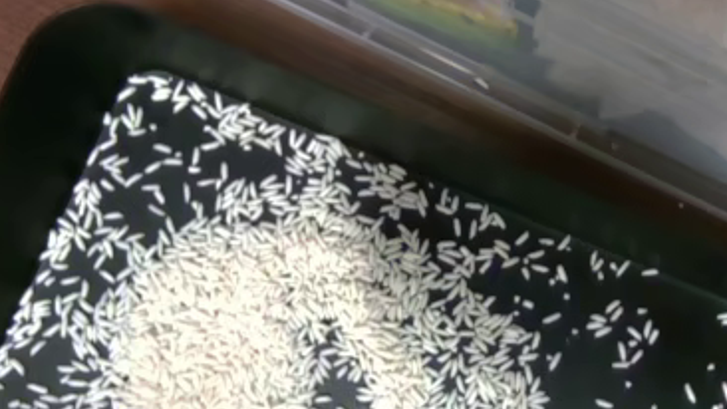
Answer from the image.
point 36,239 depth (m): 0.238
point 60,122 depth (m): 0.229
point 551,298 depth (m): 0.225
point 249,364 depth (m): 0.231
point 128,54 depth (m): 0.235
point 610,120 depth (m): 0.223
